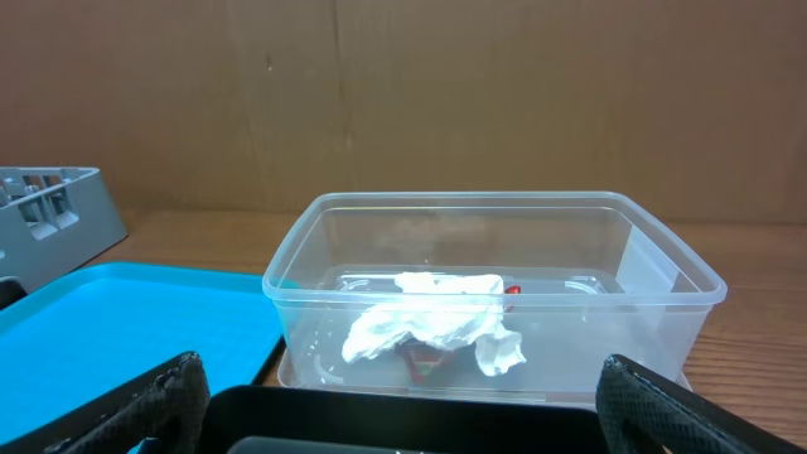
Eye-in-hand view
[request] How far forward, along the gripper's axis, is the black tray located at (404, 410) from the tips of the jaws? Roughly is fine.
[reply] 0.12 meters
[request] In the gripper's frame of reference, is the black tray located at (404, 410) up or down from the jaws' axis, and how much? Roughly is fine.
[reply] 0.15 meters down
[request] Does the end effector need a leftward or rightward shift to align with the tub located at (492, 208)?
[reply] right
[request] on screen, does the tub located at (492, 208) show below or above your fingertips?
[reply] above
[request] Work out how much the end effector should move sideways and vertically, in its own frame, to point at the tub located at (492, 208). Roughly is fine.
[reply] 0.09 meters right and 0.09 meters down
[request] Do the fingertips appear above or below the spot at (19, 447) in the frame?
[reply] above
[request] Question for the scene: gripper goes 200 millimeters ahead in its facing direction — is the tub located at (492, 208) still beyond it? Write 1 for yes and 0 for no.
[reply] 1
